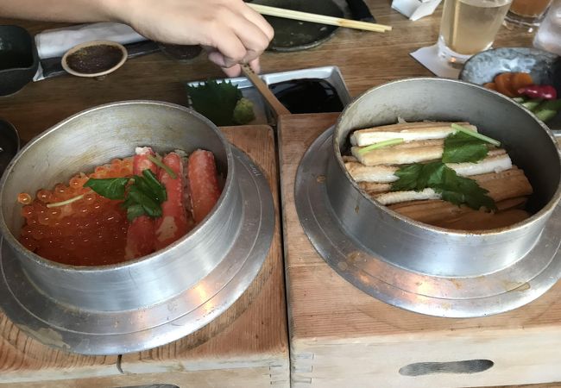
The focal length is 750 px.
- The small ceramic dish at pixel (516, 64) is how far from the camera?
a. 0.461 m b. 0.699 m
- b.
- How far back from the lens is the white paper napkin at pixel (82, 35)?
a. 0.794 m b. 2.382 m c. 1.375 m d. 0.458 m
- a.
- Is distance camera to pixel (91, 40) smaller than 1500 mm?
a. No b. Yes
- b.
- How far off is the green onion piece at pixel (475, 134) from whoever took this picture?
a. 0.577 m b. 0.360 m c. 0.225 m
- a.
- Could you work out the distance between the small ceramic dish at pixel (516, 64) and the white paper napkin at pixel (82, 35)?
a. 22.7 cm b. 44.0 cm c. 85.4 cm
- b.
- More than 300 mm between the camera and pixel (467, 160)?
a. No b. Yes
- b.
